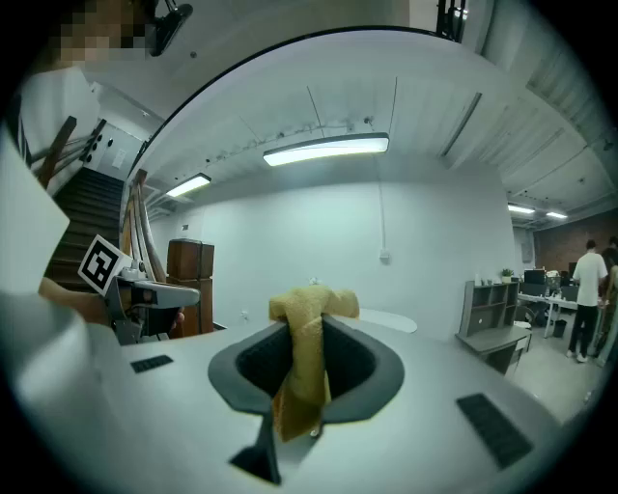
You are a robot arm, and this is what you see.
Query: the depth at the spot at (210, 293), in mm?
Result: 564 mm
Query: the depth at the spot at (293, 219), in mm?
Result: 1815 mm
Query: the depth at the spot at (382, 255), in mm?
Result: 1429 mm
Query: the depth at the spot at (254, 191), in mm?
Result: 2075 mm
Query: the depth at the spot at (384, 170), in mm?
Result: 1530 mm
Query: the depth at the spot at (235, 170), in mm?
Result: 2043 mm
